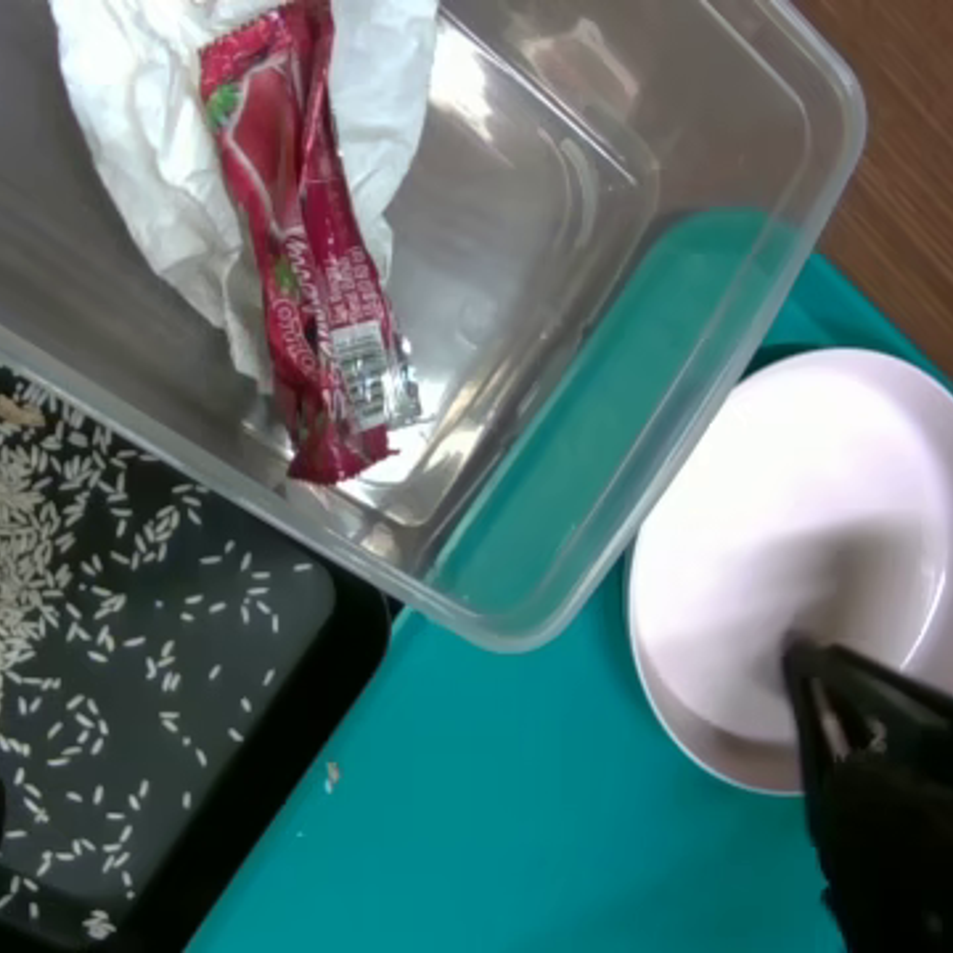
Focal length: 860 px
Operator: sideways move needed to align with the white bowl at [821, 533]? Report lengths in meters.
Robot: 0.174 meters to the right.
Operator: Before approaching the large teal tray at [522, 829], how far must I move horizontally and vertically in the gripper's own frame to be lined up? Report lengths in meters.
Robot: 0.043 meters to the right and 0.209 meters down.
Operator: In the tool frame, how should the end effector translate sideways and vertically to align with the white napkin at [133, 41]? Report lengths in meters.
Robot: 0.079 meters to the left and 0.077 meters up.
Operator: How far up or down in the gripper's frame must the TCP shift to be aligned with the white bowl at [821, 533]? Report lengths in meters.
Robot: 0.111 meters down.
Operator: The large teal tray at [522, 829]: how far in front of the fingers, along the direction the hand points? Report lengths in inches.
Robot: 7.1 inches.
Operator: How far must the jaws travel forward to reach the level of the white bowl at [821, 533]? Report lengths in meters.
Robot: 0.251 meters.
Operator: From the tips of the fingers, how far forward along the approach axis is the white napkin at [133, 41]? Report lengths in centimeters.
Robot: 19.6 centimeters.
